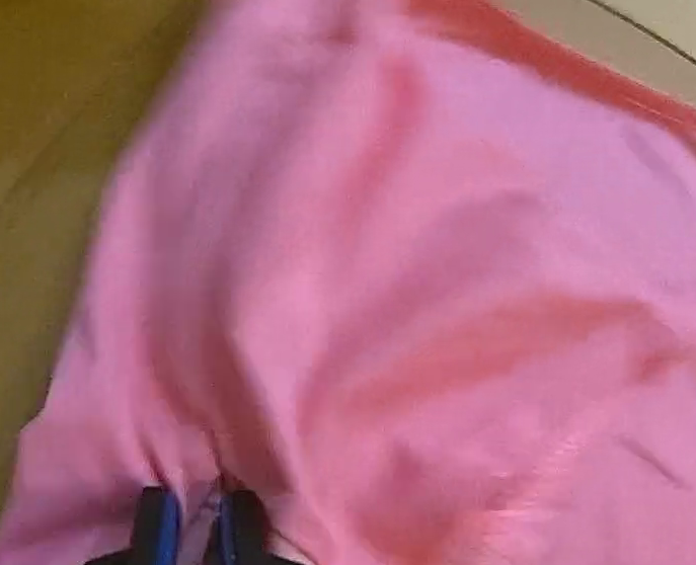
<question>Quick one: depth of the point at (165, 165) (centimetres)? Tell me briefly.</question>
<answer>Somewhere near 14.7 cm.</answer>
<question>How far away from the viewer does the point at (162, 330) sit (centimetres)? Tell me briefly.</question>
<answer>The camera is 12.7 cm from the point at (162, 330).</answer>
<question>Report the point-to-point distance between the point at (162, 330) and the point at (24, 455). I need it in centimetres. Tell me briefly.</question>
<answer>Straight line: 3.9 cm.</answer>
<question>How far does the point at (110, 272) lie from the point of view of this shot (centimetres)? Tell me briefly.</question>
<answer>About 13.1 cm from the camera.</answer>
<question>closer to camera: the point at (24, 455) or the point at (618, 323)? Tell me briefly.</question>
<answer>The point at (24, 455), it seems.</answer>
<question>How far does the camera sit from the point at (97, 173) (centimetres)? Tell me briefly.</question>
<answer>Roughly 15.2 cm from the viewpoint.</answer>
